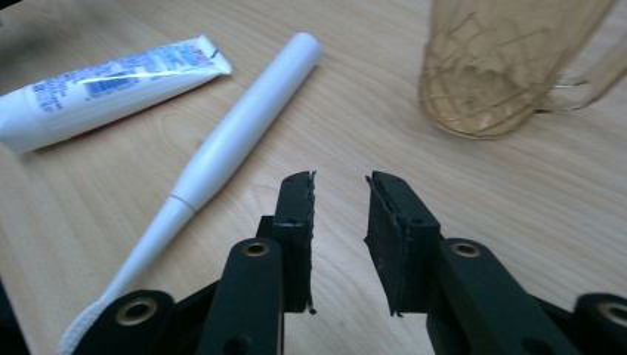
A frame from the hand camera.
- breadth of the handle: 23 millimetres.
- the handle distance to camera: 194 millimetres.
